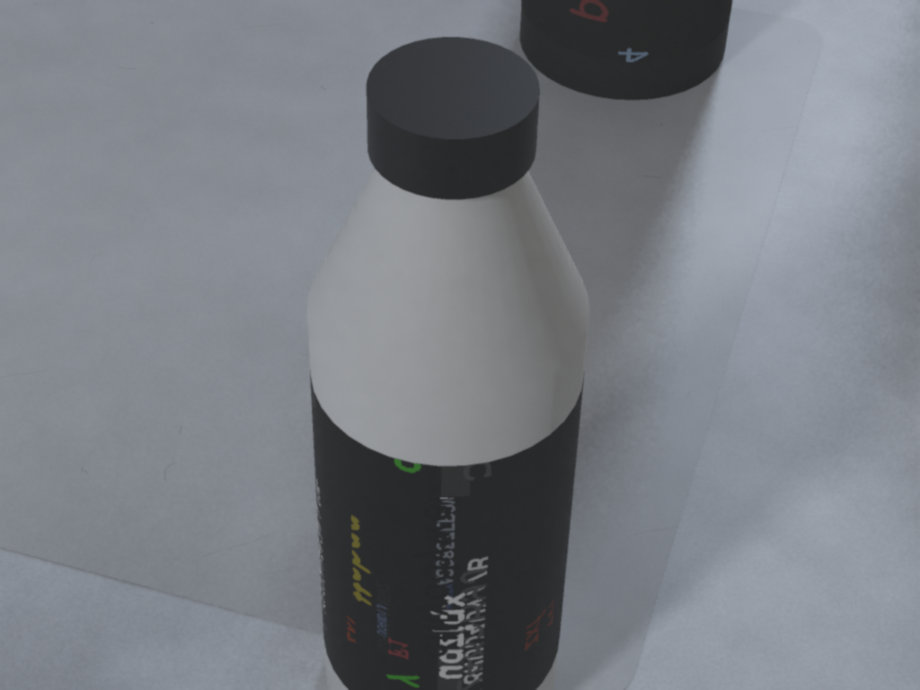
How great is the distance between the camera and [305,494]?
47.0cm

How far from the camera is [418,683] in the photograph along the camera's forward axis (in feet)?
1.284

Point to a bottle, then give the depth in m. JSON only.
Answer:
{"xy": [446, 387], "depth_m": 0.331}

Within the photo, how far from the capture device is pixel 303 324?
20.31 inches

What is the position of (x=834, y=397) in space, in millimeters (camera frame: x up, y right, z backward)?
(-14, 102, -500)

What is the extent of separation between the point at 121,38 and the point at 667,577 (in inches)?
11.07

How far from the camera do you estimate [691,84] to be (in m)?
0.600

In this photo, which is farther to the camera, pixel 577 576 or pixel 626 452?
pixel 626 452

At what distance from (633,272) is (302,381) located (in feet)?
0.343

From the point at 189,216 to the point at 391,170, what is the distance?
0.799ft

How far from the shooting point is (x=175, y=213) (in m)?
0.550

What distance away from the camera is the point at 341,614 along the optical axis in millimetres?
391

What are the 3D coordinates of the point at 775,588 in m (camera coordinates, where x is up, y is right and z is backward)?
(-0.060, 0.078, -0.451)

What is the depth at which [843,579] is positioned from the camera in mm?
454

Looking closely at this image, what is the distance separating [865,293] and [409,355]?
238 mm

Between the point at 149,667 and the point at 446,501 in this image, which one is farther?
the point at 149,667

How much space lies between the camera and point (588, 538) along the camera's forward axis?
46.1cm
